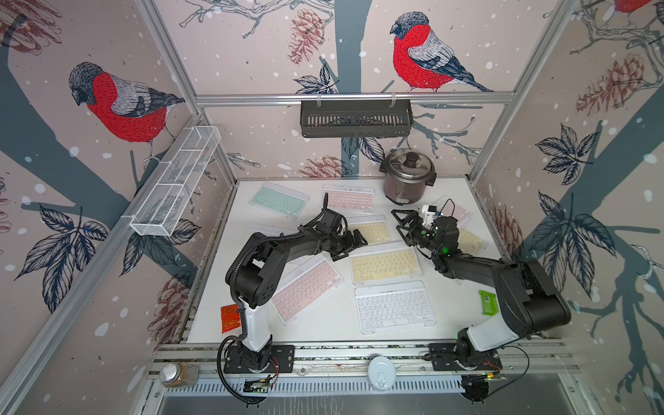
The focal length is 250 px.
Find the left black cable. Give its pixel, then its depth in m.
(222, 349), 0.709 m
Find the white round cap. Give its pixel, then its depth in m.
(382, 372), 0.677 m
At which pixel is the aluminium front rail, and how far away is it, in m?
(540, 358), 0.763 m
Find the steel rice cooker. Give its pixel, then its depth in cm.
(409, 173), 99.9 cm
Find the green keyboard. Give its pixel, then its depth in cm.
(290, 203), 113.7 cm
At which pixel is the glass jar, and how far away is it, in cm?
(185, 374), 67.3 cm
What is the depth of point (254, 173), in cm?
125.4
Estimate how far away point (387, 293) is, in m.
0.872
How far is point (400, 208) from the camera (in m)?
1.115
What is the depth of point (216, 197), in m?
1.187
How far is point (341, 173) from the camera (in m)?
1.263
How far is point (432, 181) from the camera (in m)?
1.017
